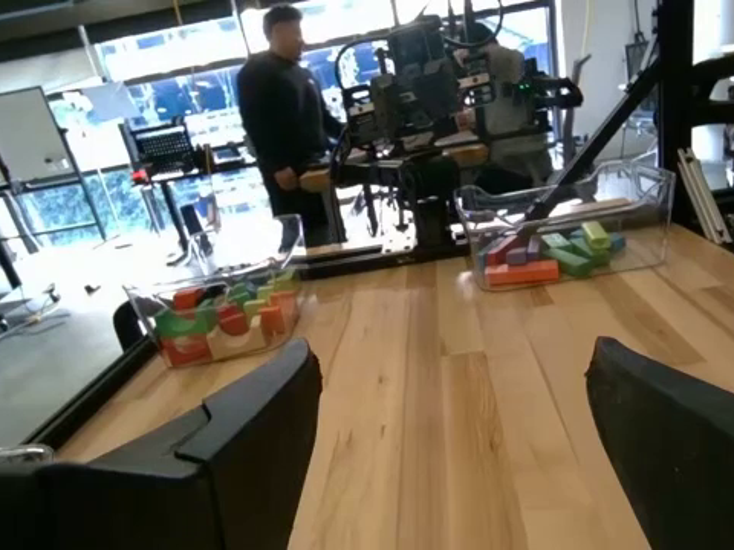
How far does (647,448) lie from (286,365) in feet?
0.209

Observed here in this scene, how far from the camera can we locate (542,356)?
17.45 inches

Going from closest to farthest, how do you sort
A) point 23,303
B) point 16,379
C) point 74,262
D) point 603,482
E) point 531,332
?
1. point 603,482
2. point 531,332
3. point 16,379
4. point 23,303
5. point 74,262

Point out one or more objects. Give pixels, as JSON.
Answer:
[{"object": "person", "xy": [288, 113]}]

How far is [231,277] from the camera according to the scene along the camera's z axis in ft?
1.894

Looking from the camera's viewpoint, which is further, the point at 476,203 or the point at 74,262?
the point at 74,262

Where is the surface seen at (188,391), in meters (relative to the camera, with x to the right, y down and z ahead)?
(-0.184, 0.122, 0.528)

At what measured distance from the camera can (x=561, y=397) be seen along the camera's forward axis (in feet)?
1.256

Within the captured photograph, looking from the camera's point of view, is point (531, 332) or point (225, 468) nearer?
point (225, 468)

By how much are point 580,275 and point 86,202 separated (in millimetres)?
4279

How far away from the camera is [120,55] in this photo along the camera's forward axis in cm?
396.1

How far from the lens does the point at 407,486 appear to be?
0.334m

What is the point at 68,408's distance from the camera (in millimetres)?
511

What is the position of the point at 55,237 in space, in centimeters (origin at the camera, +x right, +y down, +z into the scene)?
(-247.1, -29.8, 414.1)

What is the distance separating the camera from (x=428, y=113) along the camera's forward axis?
0.579 meters

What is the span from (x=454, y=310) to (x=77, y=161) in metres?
4.183

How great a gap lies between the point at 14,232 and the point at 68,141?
87.5 cm

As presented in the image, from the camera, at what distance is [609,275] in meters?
0.572
